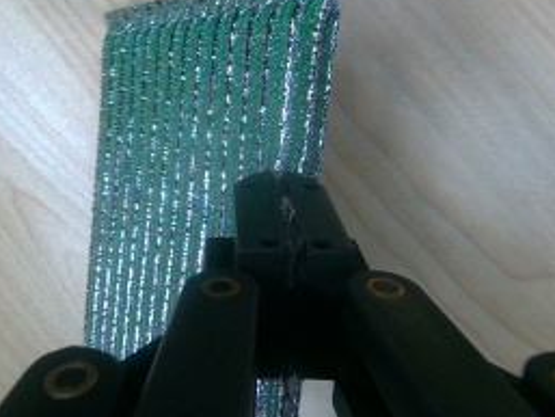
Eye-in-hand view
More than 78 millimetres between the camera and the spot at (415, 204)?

Yes.

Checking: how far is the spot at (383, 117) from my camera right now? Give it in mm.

I'd estimate 166 millimetres.

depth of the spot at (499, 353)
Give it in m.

Its depth is about 0.18 metres.

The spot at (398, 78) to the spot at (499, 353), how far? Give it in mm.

Looks like 104 millimetres.

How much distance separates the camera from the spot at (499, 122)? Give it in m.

About 0.17 metres.

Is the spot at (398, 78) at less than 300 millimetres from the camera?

Yes.

